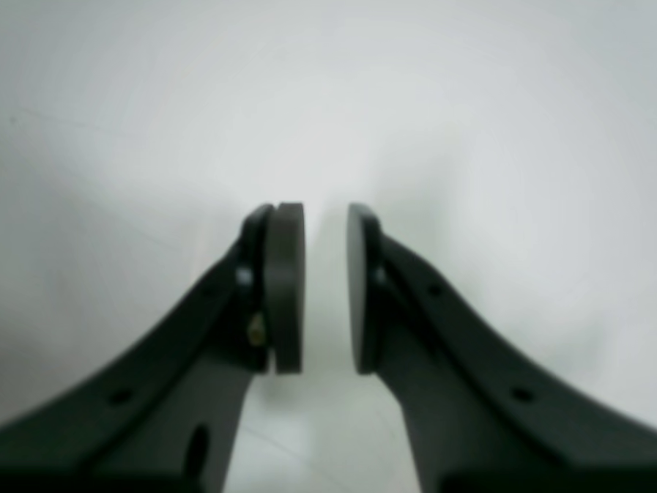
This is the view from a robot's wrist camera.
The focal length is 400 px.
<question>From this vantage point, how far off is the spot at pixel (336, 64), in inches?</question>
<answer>10.1 inches.</answer>
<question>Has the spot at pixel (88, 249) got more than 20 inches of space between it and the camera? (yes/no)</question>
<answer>No.</answer>
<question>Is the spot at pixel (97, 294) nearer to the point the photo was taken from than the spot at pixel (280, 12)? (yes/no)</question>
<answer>Yes.</answer>
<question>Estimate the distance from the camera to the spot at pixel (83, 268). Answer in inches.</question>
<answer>8.2 inches.</answer>
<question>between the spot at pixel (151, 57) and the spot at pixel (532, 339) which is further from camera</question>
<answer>The spot at pixel (151, 57).</answer>
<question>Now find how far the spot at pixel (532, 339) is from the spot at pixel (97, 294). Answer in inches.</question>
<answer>8.5 inches.</answer>
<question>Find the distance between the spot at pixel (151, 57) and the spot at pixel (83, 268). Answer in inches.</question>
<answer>5.8 inches.</answer>
